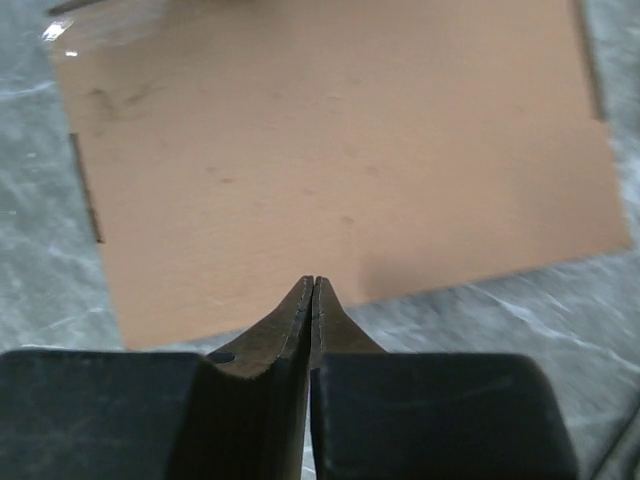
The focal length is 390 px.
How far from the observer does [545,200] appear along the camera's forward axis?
18.4 cm

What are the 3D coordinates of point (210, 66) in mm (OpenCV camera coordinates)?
(-59, -86, 196)

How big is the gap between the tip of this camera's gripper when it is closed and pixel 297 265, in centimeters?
5.0

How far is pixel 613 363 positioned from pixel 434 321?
0.11 meters

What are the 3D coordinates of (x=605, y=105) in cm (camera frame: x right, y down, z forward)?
(16.9, -8.0, 23.6)

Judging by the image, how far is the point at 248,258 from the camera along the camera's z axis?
20.1cm

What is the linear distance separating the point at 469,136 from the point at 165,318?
0.18 m

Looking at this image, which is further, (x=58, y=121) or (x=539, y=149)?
(x=58, y=121)

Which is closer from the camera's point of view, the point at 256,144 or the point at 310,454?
the point at 310,454

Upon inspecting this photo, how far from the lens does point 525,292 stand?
0.25m

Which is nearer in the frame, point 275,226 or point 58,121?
point 275,226

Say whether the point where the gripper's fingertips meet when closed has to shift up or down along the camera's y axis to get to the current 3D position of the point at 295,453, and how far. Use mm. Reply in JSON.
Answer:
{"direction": "down", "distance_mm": 24}

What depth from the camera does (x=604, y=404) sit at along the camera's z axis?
9.70 inches

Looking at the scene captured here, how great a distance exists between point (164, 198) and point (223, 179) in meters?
0.03

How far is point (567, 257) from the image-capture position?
184 millimetres

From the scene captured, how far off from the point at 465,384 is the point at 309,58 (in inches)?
7.44

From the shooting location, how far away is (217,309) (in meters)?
0.20

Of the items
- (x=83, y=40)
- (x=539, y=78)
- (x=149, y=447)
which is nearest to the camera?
(x=149, y=447)

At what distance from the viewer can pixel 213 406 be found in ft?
0.12

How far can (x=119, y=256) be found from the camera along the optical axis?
207mm

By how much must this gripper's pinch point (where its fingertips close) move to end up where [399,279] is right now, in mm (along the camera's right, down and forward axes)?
(41, 2, 45)

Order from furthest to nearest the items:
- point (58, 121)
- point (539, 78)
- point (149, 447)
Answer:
point (58, 121) → point (539, 78) → point (149, 447)

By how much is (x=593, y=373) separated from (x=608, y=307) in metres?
0.04

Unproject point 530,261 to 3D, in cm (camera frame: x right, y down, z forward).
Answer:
(9.7, 1.1, 18.6)

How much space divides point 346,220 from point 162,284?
102 millimetres

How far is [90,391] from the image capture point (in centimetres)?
3.2

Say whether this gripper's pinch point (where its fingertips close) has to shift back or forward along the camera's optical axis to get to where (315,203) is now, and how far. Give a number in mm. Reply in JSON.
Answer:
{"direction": "forward", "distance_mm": 47}
